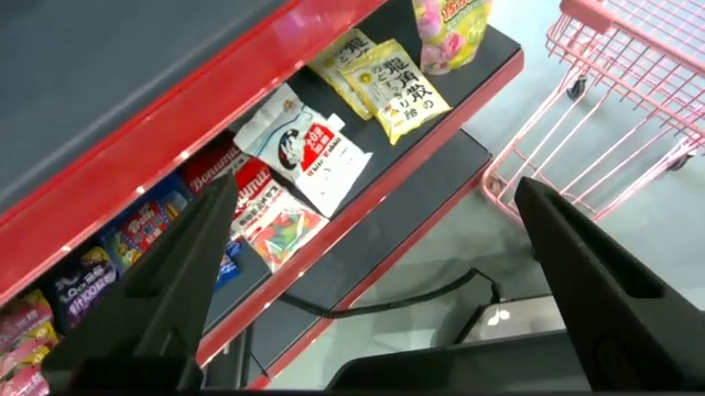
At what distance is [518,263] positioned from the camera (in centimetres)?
105.9

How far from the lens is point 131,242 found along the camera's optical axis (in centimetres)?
60.0

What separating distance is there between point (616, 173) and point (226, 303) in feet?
3.722

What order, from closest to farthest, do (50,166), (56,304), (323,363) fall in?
1. (50,166)
2. (56,304)
3. (323,363)

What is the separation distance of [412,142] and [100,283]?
0.586 meters

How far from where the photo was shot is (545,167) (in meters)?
1.098

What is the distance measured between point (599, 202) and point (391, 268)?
2.100 ft

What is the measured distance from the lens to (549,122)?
1.130 m

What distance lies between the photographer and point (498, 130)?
1.141 meters

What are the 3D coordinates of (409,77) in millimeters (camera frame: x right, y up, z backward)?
(105, 244, -666)

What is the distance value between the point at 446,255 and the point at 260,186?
668mm

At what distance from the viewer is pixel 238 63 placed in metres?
0.238

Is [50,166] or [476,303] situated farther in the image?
[476,303]

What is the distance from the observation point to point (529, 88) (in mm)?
1180

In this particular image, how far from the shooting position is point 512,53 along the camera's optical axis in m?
0.686

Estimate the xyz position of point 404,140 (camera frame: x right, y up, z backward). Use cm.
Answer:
(9.4, 12.3, -64.9)

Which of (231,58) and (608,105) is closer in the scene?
(231,58)

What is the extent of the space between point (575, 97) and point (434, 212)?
62.7 centimetres

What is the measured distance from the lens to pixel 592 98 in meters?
1.145

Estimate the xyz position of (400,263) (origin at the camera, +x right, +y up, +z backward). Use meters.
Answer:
(0.141, -0.163, -1.074)

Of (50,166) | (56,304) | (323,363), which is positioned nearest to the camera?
(50,166)

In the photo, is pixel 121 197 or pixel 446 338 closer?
pixel 121 197

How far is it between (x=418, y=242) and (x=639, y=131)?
768mm
